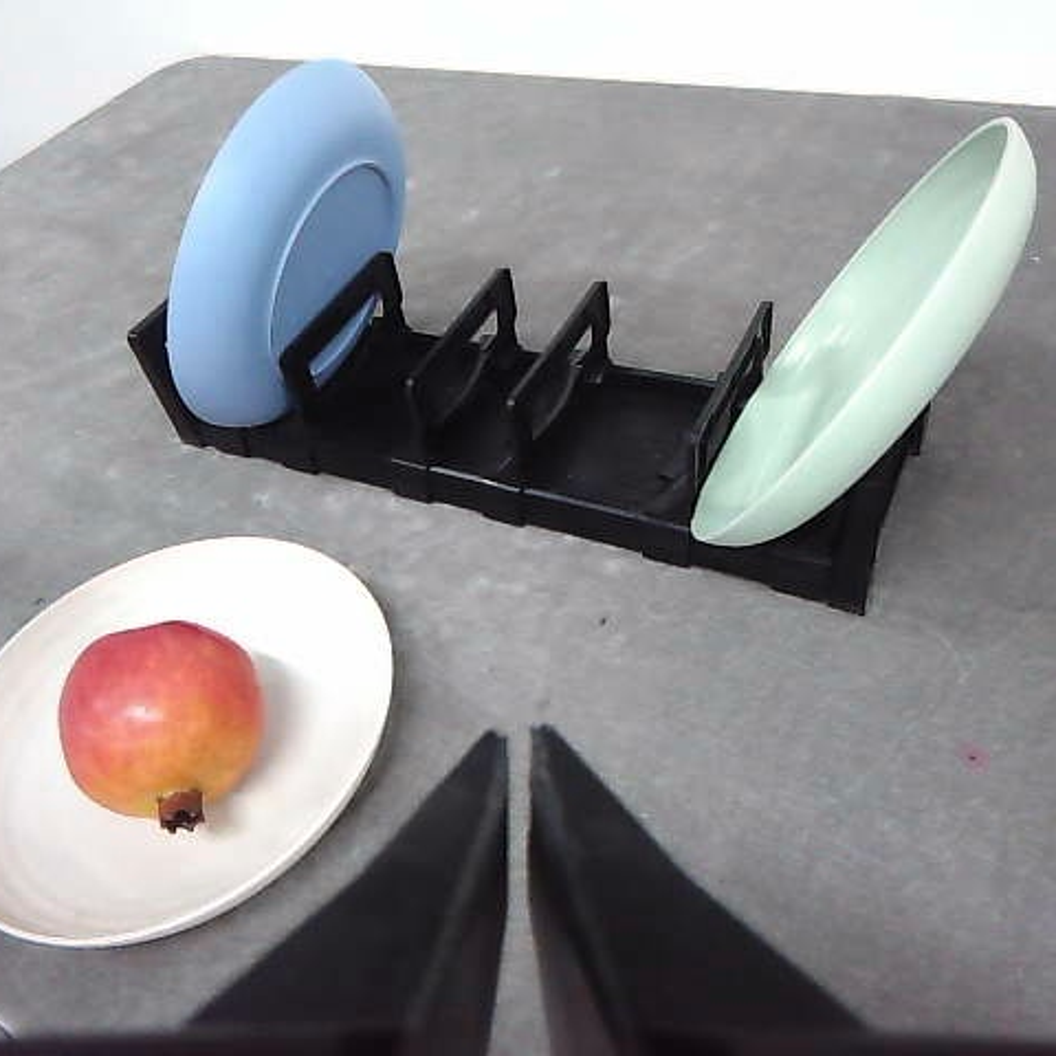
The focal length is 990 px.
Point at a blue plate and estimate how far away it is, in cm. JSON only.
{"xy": [300, 199], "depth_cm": 46.6}
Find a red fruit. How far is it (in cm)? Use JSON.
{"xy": [161, 698], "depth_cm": 38.2}
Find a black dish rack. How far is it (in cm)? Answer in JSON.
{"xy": [557, 438], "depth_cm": 53.2}
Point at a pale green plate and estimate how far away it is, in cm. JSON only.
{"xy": [960, 262], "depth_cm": 31.5}
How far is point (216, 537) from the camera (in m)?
0.537
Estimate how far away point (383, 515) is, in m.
0.527
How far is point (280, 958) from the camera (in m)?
0.075
